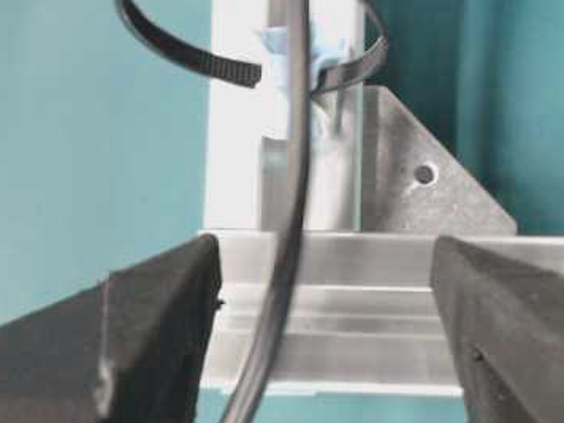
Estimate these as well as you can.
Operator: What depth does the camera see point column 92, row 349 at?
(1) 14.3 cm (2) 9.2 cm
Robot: (2)
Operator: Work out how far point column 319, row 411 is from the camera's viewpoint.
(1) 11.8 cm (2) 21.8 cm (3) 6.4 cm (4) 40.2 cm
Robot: (2)
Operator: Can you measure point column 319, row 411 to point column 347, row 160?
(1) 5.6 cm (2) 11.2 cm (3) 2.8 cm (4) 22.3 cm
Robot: (1)
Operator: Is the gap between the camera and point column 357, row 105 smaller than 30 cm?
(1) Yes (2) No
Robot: (1)
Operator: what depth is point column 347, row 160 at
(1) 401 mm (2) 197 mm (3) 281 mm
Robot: (2)
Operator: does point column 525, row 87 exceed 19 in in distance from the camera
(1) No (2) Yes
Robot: (1)
